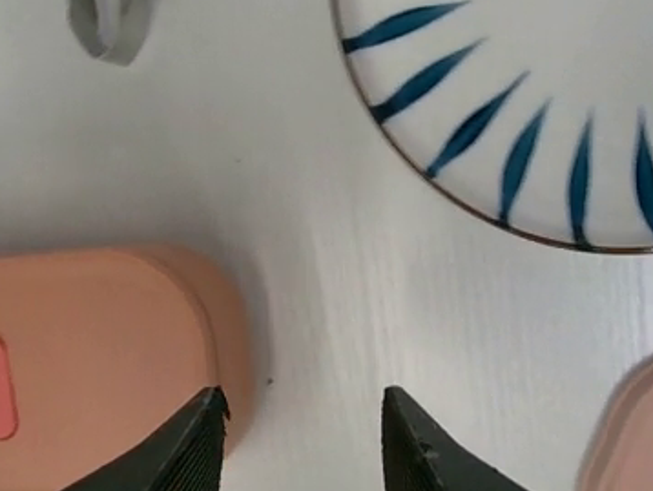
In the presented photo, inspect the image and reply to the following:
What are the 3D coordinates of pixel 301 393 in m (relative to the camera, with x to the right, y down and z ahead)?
(-0.010, 0.062, 0.294)

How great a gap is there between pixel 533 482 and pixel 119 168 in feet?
0.699

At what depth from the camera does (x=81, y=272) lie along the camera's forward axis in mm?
259

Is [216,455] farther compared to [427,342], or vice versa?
[427,342]

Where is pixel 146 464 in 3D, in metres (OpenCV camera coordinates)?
(-0.025, 0.030, 0.097)

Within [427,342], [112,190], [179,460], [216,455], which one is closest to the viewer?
[179,460]

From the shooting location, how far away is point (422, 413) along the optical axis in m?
0.123

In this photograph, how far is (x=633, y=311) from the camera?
0.264 meters

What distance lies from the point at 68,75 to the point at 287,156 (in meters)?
0.102

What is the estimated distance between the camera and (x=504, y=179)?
0.265m

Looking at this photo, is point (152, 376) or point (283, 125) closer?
point (152, 376)

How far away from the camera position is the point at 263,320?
0.296 m

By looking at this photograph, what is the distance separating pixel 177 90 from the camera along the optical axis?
0.973 ft

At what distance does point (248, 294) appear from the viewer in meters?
0.296

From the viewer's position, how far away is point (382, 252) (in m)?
0.283

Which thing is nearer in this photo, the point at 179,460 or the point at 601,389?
the point at 179,460

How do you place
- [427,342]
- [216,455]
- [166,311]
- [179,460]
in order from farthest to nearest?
1. [427,342]
2. [166,311]
3. [216,455]
4. [179,460]

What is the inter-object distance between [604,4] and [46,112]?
226 mm

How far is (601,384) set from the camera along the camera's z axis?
0.268m

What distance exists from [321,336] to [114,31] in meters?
0.152

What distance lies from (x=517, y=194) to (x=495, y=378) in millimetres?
72

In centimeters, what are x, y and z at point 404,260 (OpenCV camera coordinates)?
(3.0, 0.6, 28.1)

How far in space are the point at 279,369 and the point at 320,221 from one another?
0.064 meters
